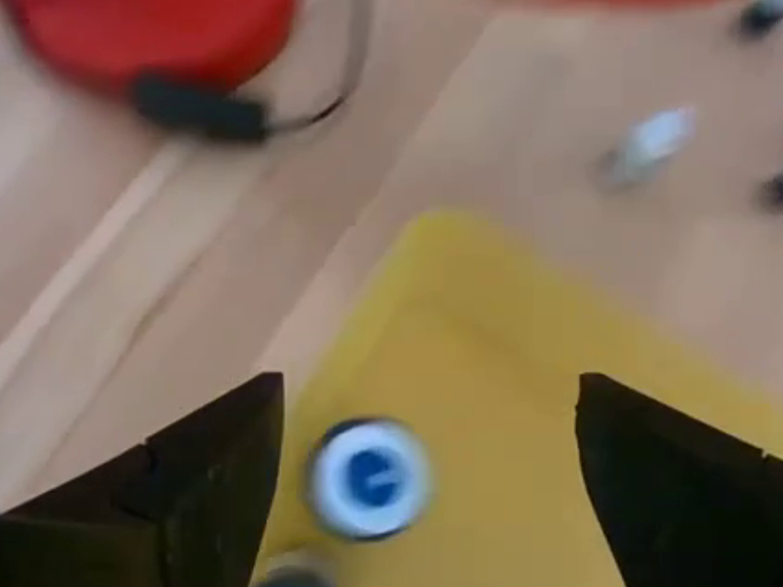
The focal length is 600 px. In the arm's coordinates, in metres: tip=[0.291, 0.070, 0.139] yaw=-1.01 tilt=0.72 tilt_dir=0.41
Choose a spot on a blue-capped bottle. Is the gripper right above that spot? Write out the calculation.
Blue-capped bottle: at (369, 478)
Spot straight below the gripper: (378, 438)
Offset right in the image ≈ -0.002 m
Offset up in the image ≈ -0.011 m
Image right, in the arm's axes = (cos(yaw), sin(yaw)) = (cos(-1.01), sin(-1.01)) = (0.532, -0.847)
Image up, in the arm's axes = (-sin(yaw), cos(yaw)) = (0.847, 0.532)
Move = offset right × image right + offset up × image up = -0.002 × (0.532, -0.847) + (-0.011) × (0.847, 0.532) = (-0.010, -0.004) m
Target = tip + move = (0.291, 0.070) + (-0.010, -0.004) = (0.281, 0.066) m
Distance to move = √((-0.010)² + (-0.004)²) = 0.011 m
Lined up (within 0.02 m)? 0.011 < 0.02, so yes
